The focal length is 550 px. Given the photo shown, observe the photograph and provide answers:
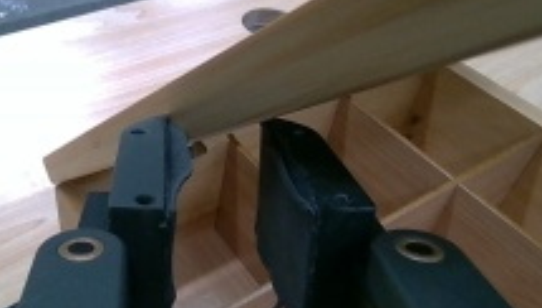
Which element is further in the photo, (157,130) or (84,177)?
(84,177)

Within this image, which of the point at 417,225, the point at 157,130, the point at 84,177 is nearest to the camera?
the point at 157,130

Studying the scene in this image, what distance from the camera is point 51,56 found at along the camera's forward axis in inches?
15.36

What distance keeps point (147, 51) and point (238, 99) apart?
339mm

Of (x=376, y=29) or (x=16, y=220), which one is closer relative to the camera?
(x=376, y=29)

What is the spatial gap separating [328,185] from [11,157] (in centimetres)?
28.0

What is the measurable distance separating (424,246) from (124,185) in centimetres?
4.2

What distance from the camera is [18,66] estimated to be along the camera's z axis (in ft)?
1.23

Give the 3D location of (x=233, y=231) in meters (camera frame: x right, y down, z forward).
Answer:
(-0.020, 0.038, 0.276)

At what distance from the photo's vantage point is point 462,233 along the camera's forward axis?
0.839 ft

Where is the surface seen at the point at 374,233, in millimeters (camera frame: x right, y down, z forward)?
(14, 11, 80)

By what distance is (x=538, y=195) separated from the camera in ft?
0.98

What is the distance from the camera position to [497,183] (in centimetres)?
28.5

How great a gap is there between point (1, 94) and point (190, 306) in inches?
8.06

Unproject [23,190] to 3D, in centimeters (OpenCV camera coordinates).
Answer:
(-14.1, 2.1, 29.5)

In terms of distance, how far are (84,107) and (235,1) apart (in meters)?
0.20

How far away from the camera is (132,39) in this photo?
0.42 meters

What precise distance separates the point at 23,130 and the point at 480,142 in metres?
0.27

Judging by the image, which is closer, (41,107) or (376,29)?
(376,29)

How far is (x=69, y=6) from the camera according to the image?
5.529 feet

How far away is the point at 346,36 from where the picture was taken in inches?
2.81

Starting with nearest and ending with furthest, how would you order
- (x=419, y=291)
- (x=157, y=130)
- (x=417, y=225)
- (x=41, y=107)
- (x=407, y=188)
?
(x=419, y=291) < (x=157, y=130) < (x=417, y=225) < (x=407, y=188) < (x=41, y=107)

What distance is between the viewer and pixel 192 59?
1.359ft
